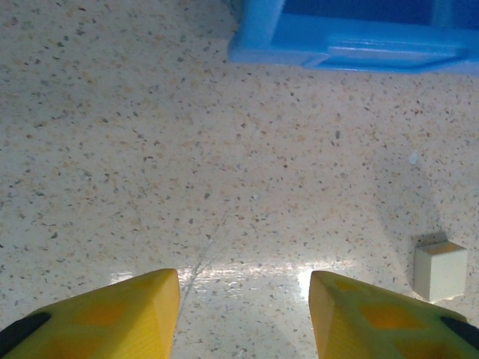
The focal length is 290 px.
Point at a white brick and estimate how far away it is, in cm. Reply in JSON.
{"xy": [441, 271], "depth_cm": 21.3}
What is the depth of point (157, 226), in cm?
18.0
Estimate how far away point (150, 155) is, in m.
0.17
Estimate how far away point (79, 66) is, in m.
0.16
